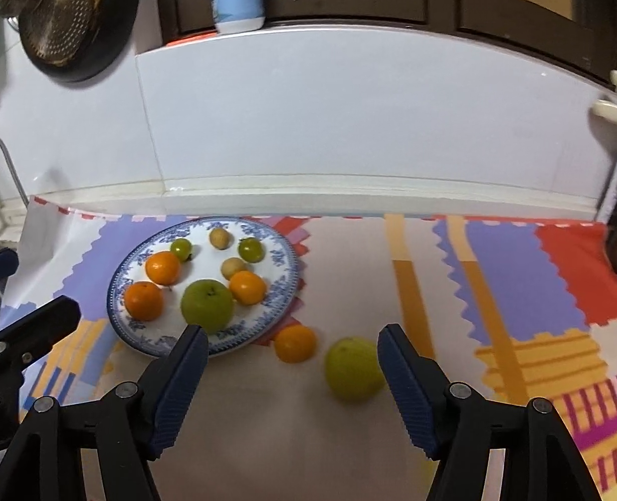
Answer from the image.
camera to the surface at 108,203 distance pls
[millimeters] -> Around 410 mm.
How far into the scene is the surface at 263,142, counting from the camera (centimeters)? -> Estimated at 36.0 cm.
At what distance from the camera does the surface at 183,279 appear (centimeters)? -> I'd say 32.4 cm.
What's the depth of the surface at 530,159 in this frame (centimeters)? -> It's roughly 33.6 cm from the lens.
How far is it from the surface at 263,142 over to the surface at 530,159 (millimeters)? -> My estimate is 366 mm.
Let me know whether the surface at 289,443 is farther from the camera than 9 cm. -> Yes.
